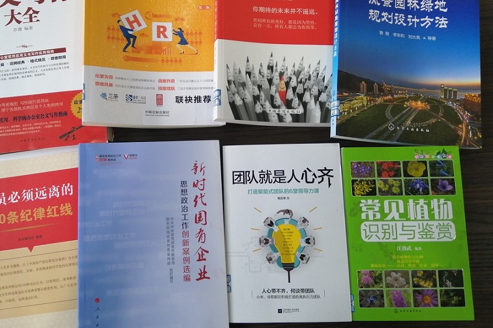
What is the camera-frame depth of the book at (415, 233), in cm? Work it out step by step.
Opposite edges: (407, 146), (407, 321)
Actual size across the line of sight: about 21.6 cm
Size in pixels = 321 - 146 = 175 px
Focal length: about 420 px
Distance = focal length * actual size / size in pixels = 420 * 21.6 / 175 = 51.8 cm
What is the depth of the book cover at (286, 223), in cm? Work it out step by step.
Opposite edges: (286, 144), (286, 322)
Actual size across the line of sight: about 21.9 cm
Size in pixels = 322 - 144 = 178 px
Distance = focal length * actual size / size in pixels = 420 * 21.9 / 178 = 51.7 cm
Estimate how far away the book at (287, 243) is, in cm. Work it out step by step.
Opposite edges: (287, 144), (287, 322)
Actual size across the line of sight: about 21.8 cm
Size in pixels = 322 - 144 = 178 px
Distance = focal length * actual size / size in pixels = 420 * 21.8 / 178 = 51.4 cm
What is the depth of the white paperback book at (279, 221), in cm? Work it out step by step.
Opposite edges: (287, 144), (287, 322)
Actual size across the line of sight: about 22.0 cm
Size in pixels = 322 - 144 = 178 px
Distance = focal length * actual size / size in pixels = 420 * 22.0 / 178 = 51.9 cm
